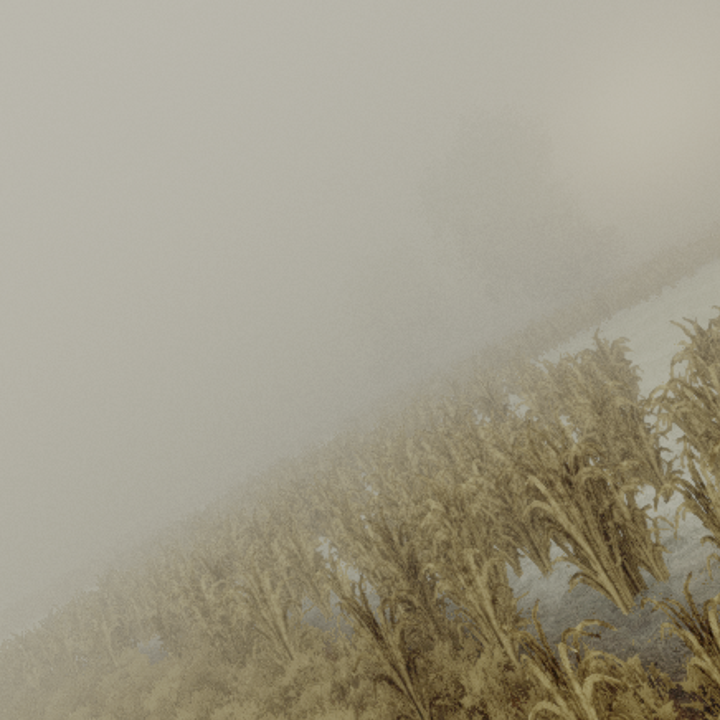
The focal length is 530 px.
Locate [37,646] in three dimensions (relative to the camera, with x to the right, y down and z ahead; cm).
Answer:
(-1028, 903, 1666)

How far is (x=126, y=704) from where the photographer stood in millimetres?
9988

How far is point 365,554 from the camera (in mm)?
8733

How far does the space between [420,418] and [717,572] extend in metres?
15.3

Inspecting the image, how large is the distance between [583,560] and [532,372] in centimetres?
1115

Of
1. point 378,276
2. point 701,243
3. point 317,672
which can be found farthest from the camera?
point 378,276

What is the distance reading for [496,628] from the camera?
603 centimetres

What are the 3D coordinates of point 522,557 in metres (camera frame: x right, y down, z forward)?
(2.28, 2.79, 7.91)

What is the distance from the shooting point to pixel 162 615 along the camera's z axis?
12420mm

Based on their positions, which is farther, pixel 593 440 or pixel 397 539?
pixel 593 440

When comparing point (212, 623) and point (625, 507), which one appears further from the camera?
point (212, 623)

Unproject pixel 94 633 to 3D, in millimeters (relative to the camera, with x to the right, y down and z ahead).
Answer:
(-6898, 7023, 13675)

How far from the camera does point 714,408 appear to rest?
6.75 metres

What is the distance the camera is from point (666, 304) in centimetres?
2568

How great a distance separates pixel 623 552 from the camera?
637 centimetres

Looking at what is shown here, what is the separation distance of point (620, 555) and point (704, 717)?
7.05 ft

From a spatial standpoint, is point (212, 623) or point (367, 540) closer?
point (367, 540)

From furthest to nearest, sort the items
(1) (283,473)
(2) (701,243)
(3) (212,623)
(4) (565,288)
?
(4) (565,288) → (2) (701,243) → (1) (283,473) → (3) (212,623)

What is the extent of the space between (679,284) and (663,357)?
15.4m
